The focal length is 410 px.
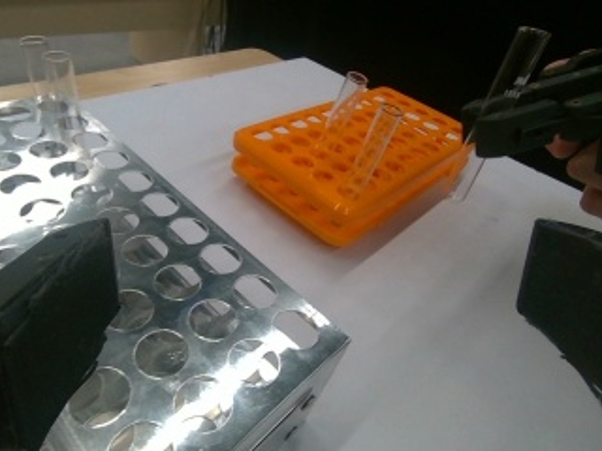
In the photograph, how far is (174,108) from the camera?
0.43 meters

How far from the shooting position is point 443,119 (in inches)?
17.47

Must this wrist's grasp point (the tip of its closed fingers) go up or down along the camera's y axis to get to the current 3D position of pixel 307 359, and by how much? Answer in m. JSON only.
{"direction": "down", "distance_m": 0.049}

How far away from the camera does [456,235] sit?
0.37 meters

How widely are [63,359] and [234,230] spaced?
0.801 ft

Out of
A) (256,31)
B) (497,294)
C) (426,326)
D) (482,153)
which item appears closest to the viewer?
(482,153)

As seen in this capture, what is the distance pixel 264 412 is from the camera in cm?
13.6

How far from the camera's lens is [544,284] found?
0.289ft

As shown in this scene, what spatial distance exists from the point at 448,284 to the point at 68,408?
27.3 centimetres

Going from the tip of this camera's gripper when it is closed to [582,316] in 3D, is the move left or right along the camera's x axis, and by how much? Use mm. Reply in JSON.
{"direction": "right", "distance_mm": 50}

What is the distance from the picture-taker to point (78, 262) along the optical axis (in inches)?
2.78

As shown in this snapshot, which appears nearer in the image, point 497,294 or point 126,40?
point 497,294

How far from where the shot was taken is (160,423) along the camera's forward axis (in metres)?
0.12

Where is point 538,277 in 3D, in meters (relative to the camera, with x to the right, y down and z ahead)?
(0.050, 0.011, 0.090)

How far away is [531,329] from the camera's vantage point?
1.000 ft

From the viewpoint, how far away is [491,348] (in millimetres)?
282

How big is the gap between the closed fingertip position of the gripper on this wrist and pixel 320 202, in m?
0.18

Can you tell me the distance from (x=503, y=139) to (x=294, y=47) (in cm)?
137.6

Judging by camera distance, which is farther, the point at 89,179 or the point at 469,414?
the point at 469,414

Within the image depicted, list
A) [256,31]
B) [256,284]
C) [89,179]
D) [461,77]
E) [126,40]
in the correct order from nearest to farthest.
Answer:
[256,284]
[89,179]
[461,77]
[256,31]
[126,40]

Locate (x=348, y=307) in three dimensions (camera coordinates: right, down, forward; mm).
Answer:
(32, 55, 279)

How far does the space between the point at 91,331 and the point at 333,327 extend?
0.368 feet

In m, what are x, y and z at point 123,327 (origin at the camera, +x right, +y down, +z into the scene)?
(-0.065, 0.037, 0.145)

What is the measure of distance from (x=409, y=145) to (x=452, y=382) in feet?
0.68

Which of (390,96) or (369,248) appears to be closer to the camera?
(369,248)

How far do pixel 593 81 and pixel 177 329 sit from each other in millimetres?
259

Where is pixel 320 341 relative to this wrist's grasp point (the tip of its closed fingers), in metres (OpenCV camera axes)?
(0.005, 0.044, 0.052)
